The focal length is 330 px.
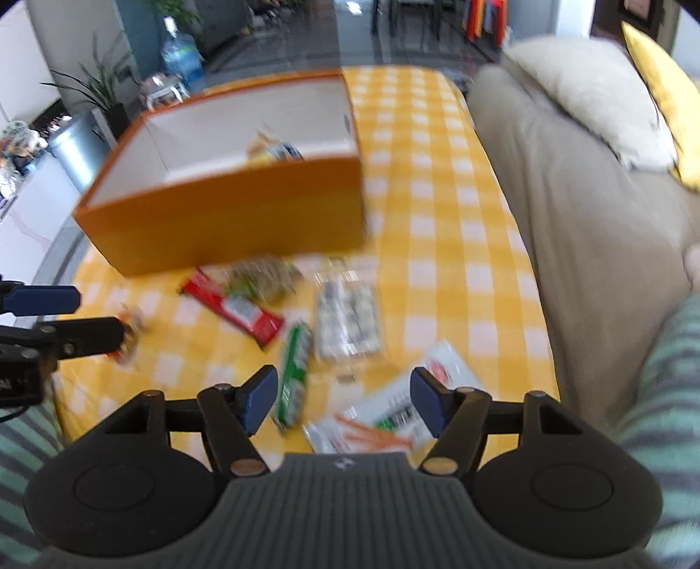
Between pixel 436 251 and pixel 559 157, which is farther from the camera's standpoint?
pixel 559 157

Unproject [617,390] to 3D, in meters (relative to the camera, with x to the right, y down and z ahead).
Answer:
(0.314, 0.109, 0.271)

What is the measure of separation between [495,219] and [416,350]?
0.604 feet

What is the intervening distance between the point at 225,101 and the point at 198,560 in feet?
1.493

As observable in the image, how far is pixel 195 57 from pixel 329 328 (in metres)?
2.508

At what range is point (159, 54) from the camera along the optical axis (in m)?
1.704

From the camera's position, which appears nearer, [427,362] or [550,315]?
[427,362]

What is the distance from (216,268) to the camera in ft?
1.054

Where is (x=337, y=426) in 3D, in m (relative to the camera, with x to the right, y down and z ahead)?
(-0.006, 0.095, 0.227)

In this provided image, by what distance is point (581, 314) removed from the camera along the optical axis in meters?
0.350

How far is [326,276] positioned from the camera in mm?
286

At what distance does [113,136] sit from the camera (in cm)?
133.5

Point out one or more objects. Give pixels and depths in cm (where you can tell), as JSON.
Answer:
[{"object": "red bar", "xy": [236, 307], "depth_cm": 27.8}, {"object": "green packet", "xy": [296, 371], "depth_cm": 24.4}, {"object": "small red-and-white packet", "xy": [130, 336]}, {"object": "white packet", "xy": [385, 415], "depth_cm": 22.7}, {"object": "orange box", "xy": [227, 219], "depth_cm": 26.8}]

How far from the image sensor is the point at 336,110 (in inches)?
15.03

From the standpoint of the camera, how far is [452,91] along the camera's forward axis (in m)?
0.543

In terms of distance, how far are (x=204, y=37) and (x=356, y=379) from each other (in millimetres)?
2910

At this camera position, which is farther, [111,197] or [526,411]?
[111,197]

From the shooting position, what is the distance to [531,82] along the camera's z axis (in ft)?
1.815
